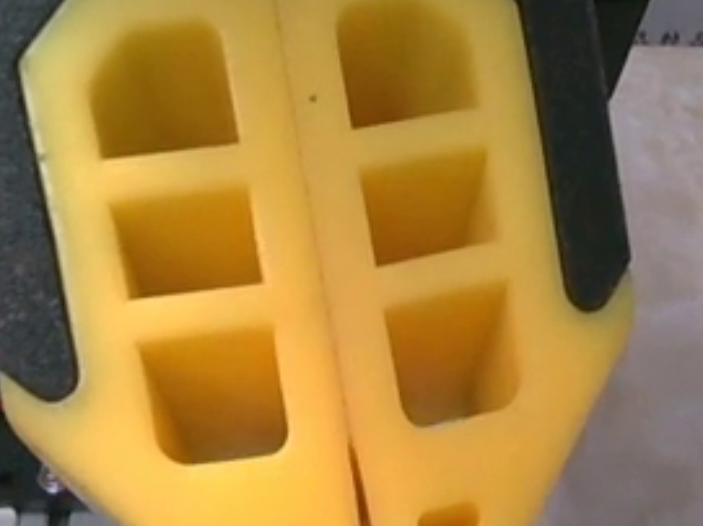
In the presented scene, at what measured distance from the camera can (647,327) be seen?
0.489m

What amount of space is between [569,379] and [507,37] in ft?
0.091

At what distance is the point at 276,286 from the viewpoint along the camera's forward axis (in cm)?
7.9

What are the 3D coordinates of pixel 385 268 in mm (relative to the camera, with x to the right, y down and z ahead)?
(3, 1, 80)

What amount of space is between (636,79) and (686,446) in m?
0.292

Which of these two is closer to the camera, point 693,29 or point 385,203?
point 385,203

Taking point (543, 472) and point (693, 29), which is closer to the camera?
point (543, 472)

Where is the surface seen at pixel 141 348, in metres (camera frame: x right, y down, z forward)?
(-0.016, 0.007, 0.078)

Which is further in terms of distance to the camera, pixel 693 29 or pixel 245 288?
pixel 693 29

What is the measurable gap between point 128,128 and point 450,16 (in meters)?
0.027

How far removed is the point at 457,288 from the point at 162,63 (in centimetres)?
2.9

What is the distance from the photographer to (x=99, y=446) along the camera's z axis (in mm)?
77

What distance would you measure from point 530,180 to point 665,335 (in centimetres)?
42.8

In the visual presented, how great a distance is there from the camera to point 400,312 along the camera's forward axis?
81 millimetres

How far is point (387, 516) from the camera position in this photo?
0.078 metres

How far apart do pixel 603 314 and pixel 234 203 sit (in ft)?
0.100

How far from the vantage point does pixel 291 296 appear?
0.259 ft

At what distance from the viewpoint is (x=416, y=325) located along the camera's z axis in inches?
3.27

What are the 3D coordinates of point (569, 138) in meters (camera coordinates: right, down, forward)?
(0.018, -0.010, 0.083)

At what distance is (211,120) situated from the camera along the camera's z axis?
8.9cm

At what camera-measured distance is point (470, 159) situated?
0.083 m
